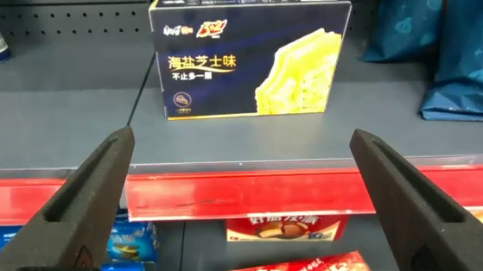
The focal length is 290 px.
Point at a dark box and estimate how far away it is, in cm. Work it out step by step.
Position in the image: (243, 60)
Edges: (156, 59), (339, 53)
Span in pixels = √((339 − 156)² + (59 − 53)²) = 183 px
Real span ≈ 17.6 cm
Distance = focal length × real span ÷ span in pixels = 290 × 17.6 ÷ 183 = 27.9 cm
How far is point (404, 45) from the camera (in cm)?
36.5
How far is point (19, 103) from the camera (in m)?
0.317
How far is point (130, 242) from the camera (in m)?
0.552
